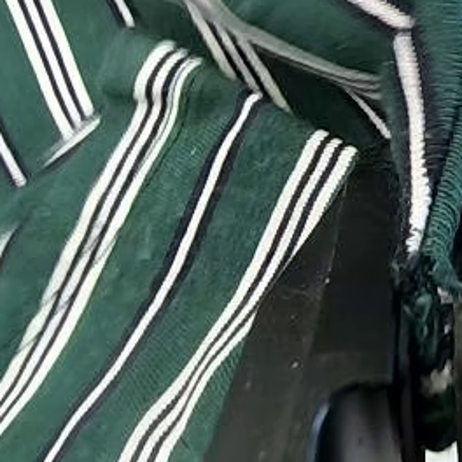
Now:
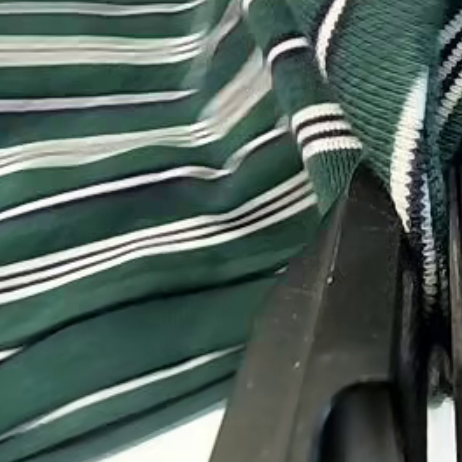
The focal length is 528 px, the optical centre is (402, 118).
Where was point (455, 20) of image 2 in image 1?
moved
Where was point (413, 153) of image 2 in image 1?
moved
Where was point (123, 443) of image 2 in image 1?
out of view
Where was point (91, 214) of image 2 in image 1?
out of view
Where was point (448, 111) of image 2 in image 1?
moved
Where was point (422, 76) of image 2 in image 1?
moved
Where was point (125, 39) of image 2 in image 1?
out of view
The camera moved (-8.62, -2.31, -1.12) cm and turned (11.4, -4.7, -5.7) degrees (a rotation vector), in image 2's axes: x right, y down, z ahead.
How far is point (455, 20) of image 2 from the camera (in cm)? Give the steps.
Same point in image 1: it moved, so can't triangulate
Estimated depth ~ 7.7 cm
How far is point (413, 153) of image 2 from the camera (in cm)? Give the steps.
Same point in image 1: it moved, so can't triangulate
Estimated depth ~ 6.8 cm
